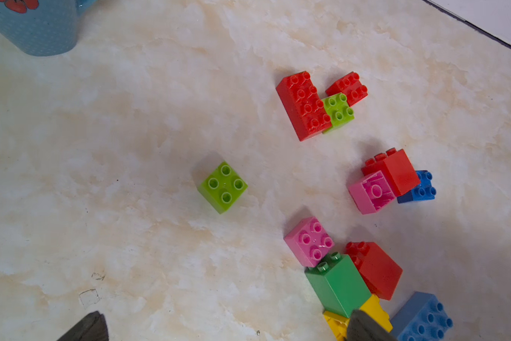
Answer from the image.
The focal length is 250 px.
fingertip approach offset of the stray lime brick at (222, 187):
13.5 centimeters
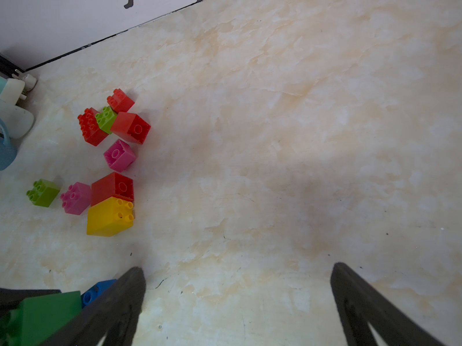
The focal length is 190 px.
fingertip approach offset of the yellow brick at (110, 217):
11.8 centimeters
